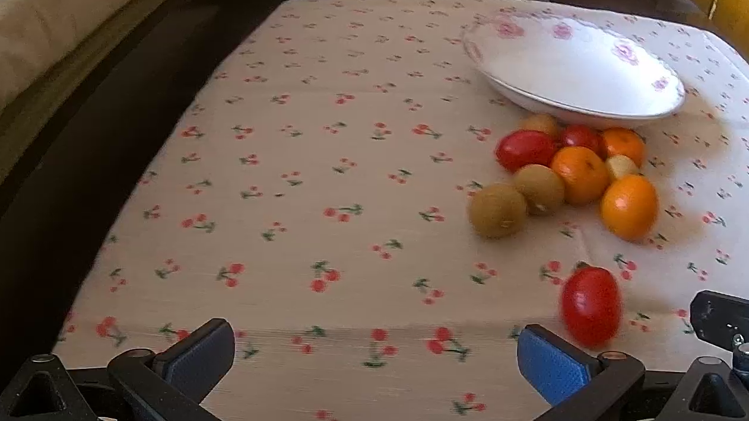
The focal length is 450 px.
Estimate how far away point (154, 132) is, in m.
0.305
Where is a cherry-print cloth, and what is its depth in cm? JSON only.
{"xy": [299, 208], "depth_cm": 24.3}
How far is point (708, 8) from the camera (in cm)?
85.0
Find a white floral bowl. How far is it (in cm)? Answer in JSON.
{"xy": [570, 69], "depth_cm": 34.2}
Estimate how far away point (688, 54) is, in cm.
39.1
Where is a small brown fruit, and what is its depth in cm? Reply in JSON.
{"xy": [497, 211], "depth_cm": 21.4}
